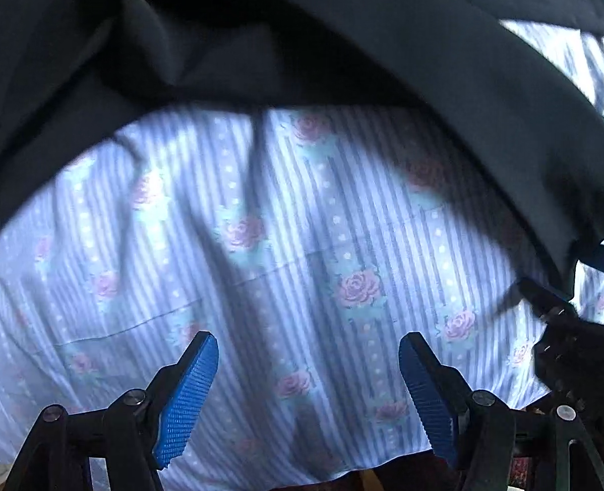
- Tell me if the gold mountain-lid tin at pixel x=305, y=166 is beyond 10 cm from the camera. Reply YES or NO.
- I don't see a gold mountain-lid tin.
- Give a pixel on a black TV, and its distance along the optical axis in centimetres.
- No black TV in view, so I can't say.
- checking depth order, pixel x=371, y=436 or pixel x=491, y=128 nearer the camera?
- Pixel x=491, y=128 is closer.
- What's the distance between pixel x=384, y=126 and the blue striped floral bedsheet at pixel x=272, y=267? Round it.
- roughly 10 cm
